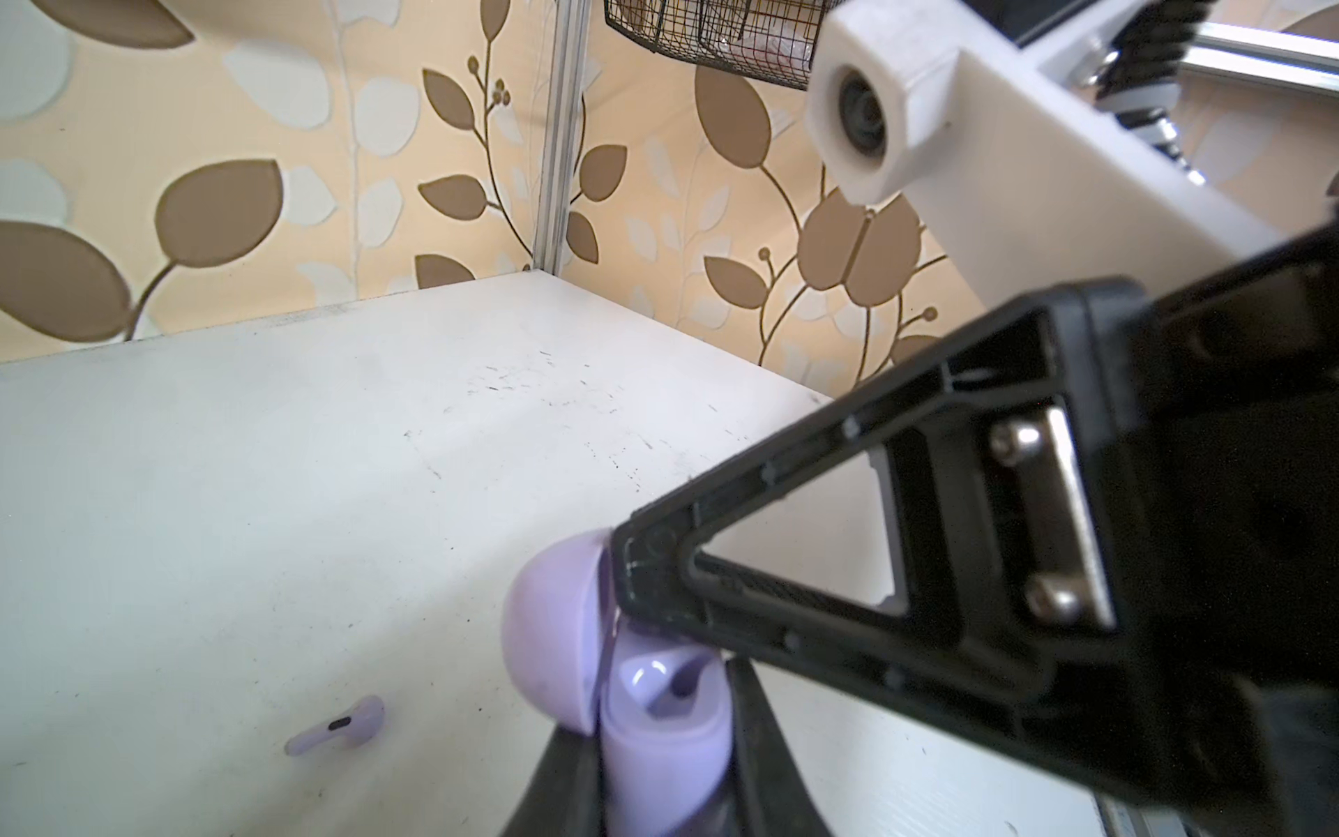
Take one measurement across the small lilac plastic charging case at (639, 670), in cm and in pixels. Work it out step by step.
Actual size ≈ 2.5 cm
Edges: (558, 722), (686, 641)
Size in pixels = √((686 - 558)² + (722 - 641)²) = 151 px
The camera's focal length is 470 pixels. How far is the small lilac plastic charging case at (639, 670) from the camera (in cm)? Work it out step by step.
Depth = focal length × actual size / size in pixels = 470 × 2.5 / 151 = 7.8 cm
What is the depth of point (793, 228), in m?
0.644
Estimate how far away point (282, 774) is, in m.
0.179
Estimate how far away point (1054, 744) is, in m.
0.063
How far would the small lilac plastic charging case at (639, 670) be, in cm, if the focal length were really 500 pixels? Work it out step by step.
Depth = focal length × actual size / size in pixels = 500 × 2.5 / 151 = 8.3 cm
